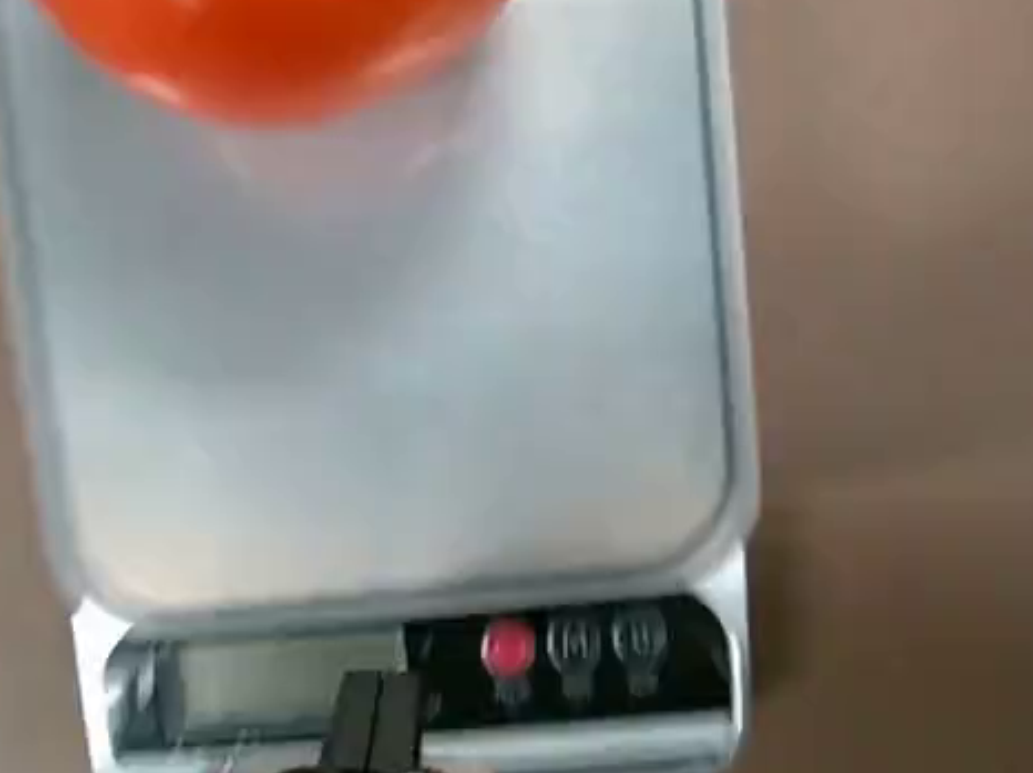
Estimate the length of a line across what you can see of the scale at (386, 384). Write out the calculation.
Physical span ≈ 14.3 cm
Opposite edges: (21, 378), (745, 339)
Span in the image = √((745 - 21)² + (378 - 339)²) = 725 px
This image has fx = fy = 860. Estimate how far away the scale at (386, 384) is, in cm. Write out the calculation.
Distance = focal length × physical span / span in the image = 860 × 14.3 / 725 = 17.0 cm
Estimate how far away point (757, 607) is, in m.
0.210
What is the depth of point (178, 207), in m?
0.166
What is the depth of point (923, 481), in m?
0.206
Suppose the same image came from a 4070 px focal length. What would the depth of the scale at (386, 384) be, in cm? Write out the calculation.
Distance = focal length × physical span / span in the image = 4070 × 14.3 / 725 = 80.3 cm
